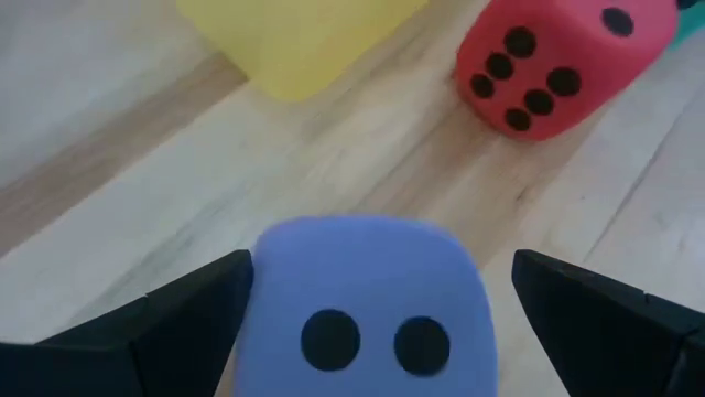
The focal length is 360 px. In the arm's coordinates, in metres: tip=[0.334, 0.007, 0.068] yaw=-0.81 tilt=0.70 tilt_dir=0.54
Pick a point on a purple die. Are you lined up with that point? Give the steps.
Purple die: pixel (364, 303)
Where the gripper would land if lowered vertically: (379, 269)
Error right in the picture ≈ -0.005 m
Error up in the picture ≈ -0.011 m
Picture right, in the arm's axes = (cos(yaw), sin(yaw)) = (cos(-0.81), sin(-0.81)) = (0.689, -0.724)
Picture up, in the arm's axes = (-sin(yaw), cos(yaw)) = (0.724, 0.689)
Move = error right × picture right + error up × picture up = -0.005 × (0.689, -0.724) + (-0.011) × (0.724, 0.689) = (-0.011, -0.004) m
Goal = tip + move = (0.334, 0.007) + (-0.011, -0.004) = (0.323, 0.003) m
Distance to move = √((-0.011)² + (-0.004)²) = 0.012 m
Lined up (within 0.02 m)? 0.012 < 0.02, so yes
